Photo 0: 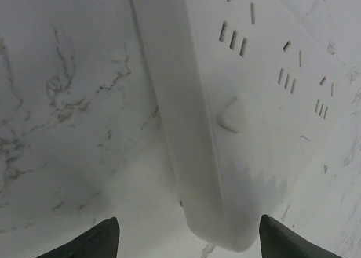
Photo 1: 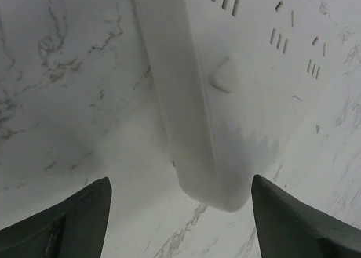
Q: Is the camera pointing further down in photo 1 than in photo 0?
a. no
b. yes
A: b
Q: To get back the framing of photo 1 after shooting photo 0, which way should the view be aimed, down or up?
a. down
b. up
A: a
